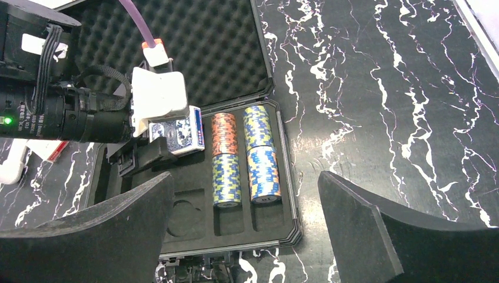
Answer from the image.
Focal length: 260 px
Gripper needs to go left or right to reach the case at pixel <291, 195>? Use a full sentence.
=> With the gripper as reference, the case at pixel <291, 195> sits to the right.
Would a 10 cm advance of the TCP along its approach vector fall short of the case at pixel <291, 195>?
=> no
